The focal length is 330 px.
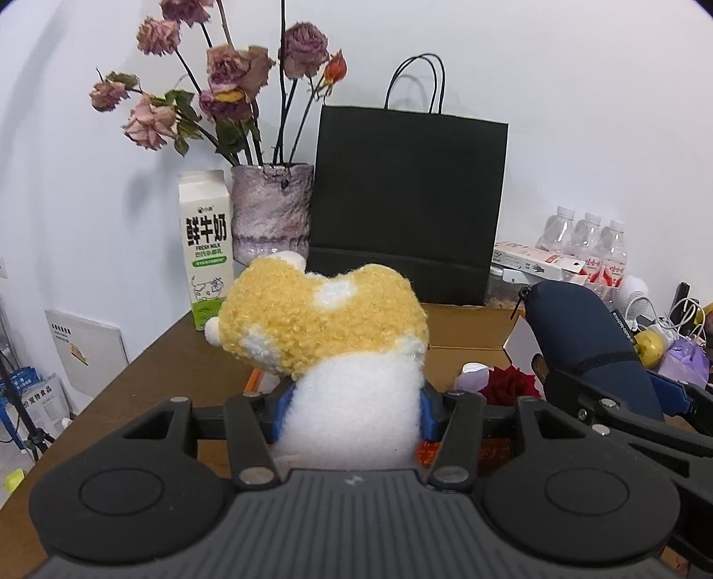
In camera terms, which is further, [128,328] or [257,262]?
[128,328]

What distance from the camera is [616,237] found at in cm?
46.4

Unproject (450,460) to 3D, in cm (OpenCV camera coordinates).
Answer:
(2.1, 3.6, 6.5)

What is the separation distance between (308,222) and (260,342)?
0.362 m

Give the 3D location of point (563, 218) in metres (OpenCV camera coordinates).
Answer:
(0.352, -0.133, 0.470)

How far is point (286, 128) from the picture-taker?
500 mm

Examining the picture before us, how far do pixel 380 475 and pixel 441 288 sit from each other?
1.361 feet

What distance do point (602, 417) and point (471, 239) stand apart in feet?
1.167

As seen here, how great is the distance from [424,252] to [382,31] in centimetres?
38.1

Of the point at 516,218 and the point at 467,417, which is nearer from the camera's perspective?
the point at 467,417

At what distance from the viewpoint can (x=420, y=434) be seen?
0.107 meters

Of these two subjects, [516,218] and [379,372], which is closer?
[379,372]

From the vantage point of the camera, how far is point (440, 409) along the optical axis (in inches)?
4.11

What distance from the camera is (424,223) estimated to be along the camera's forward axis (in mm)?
431

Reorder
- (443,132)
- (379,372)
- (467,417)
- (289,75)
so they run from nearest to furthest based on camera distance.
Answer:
1. (467,417)
2. (379,372)
3. (289,75)
4. (443,132)

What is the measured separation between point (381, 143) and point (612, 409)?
39.8cm

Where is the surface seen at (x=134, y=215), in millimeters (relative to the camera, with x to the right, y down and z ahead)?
(-485, -180, 599)

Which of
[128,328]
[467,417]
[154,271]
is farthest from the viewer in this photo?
[128,328]

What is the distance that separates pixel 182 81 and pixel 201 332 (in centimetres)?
48.3

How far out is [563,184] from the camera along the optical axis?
0.475m

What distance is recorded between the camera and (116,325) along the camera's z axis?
2.394 feet

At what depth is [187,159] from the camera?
0.542 m

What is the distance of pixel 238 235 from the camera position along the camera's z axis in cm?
45.8
